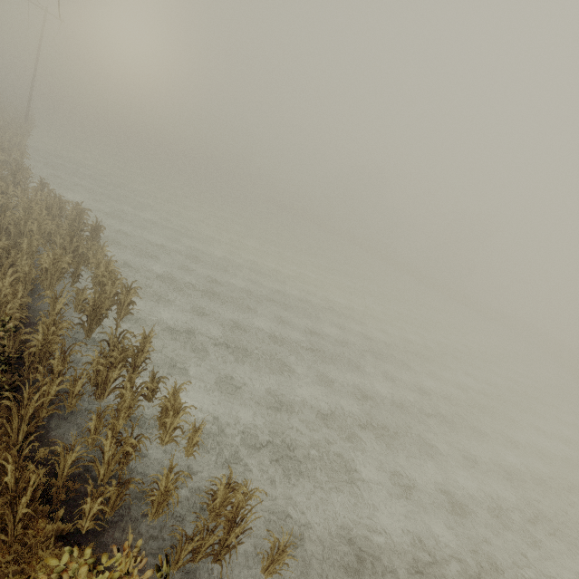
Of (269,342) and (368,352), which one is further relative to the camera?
(368,352)

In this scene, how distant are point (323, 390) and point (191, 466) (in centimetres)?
679

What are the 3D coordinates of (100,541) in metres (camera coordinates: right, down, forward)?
(-3.77, 5.01, 5.75)

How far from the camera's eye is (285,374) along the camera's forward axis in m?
13.2

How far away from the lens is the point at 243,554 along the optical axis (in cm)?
658

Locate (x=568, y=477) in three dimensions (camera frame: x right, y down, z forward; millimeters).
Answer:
(14785, 9988, 15381)

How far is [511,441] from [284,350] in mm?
13891

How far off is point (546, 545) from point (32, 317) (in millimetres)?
20131

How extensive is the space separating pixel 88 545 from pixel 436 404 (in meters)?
16.4

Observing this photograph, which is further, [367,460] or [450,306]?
[450,306]

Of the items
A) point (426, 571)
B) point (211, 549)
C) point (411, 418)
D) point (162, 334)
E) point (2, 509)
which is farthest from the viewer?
point (411, 418)

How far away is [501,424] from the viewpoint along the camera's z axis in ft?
57.8

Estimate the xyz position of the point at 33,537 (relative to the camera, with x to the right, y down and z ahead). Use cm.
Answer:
(-478, 462, 538)

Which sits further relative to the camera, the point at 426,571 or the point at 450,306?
the point at 450,306

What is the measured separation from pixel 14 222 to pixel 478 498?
73.0ft

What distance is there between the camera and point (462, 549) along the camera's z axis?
355 inches

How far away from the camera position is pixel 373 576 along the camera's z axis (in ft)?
24.0

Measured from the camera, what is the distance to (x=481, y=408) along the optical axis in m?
18.5

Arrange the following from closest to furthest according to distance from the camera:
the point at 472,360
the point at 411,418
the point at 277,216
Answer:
the point at 411,418 → the point at 472,360 → the point at 277,216

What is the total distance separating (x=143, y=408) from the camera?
8.04m

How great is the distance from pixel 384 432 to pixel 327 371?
3.71 m
